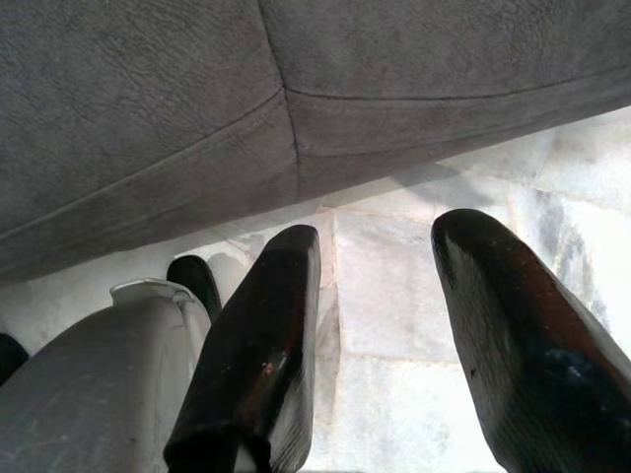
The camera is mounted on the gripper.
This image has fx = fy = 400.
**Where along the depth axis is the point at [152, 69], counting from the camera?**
19.7 cm

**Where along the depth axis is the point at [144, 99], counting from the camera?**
20.3 cm

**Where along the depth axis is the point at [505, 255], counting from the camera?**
7.2 cm

